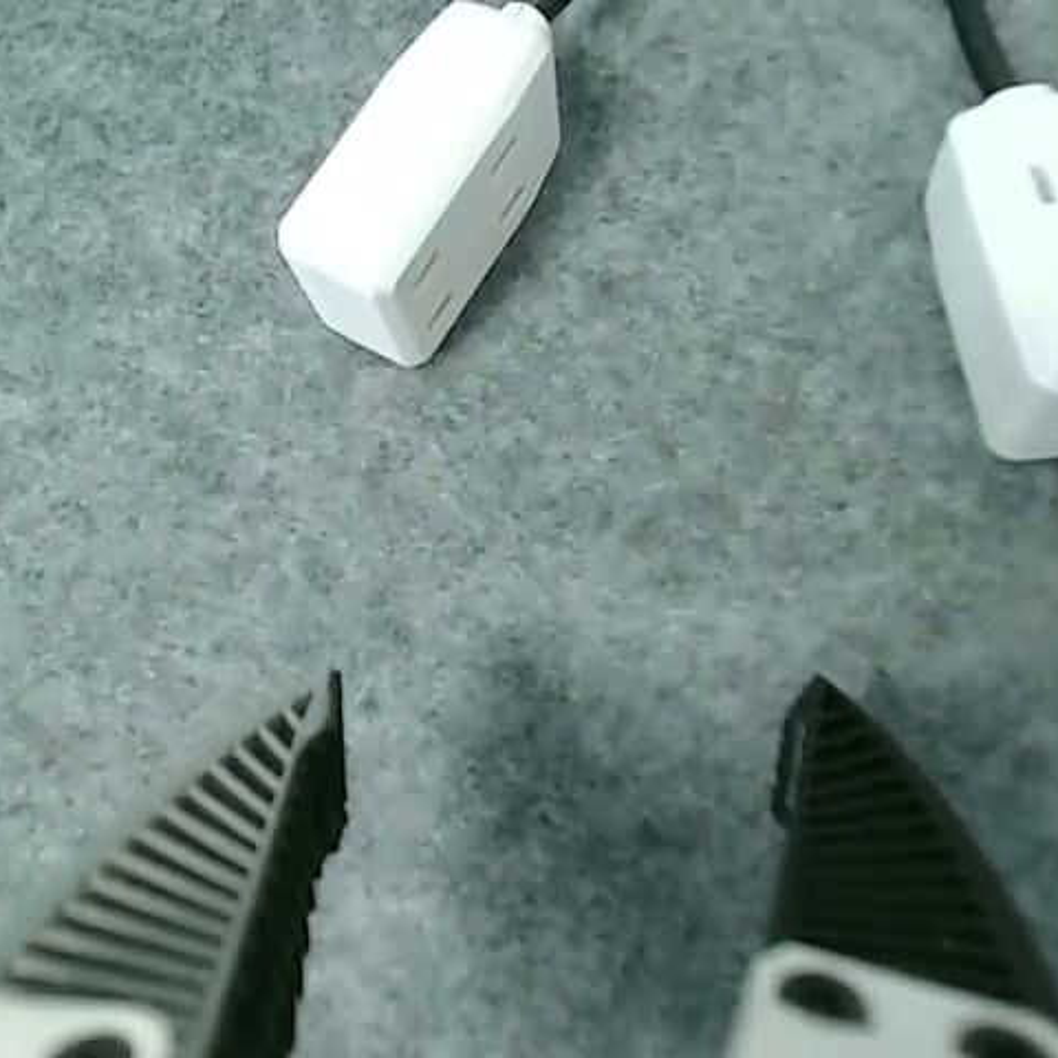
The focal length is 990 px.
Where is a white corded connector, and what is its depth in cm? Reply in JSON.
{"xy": [393, 232], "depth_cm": 14.2}
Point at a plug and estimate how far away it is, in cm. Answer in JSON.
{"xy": [1039, 199], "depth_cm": 13.1}
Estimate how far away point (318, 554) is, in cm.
16.4
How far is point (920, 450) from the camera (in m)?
0.148
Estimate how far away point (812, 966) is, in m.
0.077
